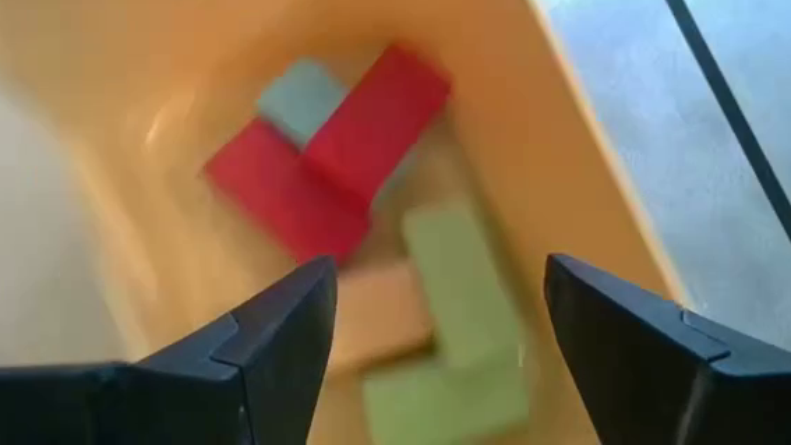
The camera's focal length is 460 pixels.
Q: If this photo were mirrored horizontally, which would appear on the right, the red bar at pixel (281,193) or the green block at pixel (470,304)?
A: the red bar
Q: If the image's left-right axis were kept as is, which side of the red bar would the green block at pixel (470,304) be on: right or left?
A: right
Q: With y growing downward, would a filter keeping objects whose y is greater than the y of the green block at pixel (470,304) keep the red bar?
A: no
